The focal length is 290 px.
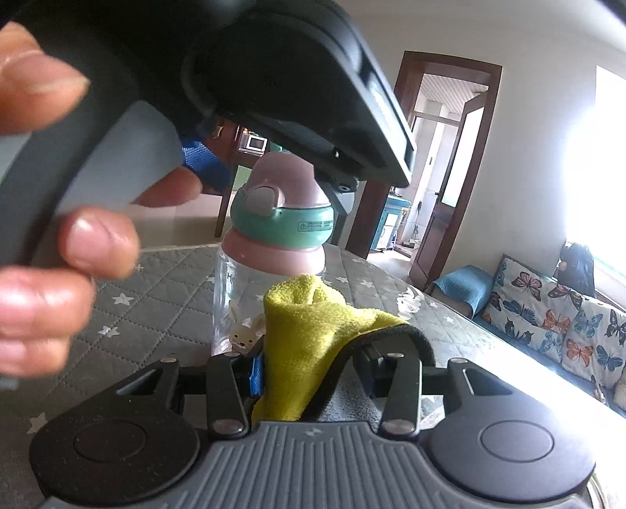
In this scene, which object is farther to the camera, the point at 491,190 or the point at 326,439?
the point at 491,190

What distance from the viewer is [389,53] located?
2.06 metres

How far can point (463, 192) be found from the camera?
1875 millimetres

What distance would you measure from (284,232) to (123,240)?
11.2cm

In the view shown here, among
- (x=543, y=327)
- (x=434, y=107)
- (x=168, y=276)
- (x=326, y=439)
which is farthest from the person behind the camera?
(x=434, y=107)

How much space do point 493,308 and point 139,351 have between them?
1.74 metres

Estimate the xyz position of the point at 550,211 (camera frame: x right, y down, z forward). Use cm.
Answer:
(160.0, -40.6, 144.0)

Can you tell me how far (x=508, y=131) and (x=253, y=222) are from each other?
2.21 m

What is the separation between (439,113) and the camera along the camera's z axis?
12.197ft

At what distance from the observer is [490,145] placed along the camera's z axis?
1665 millimetres

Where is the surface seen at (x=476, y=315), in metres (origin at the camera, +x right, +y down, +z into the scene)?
(0.927, 0.247, 1.448)

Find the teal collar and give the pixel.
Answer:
[282, 225]

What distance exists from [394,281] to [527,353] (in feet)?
3.90

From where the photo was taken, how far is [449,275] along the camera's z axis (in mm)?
1287

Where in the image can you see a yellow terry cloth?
(305,337)

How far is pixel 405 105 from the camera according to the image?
7.132ft

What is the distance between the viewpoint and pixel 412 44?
6.202ft

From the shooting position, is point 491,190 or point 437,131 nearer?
point 491,190

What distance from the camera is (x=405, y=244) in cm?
446.3
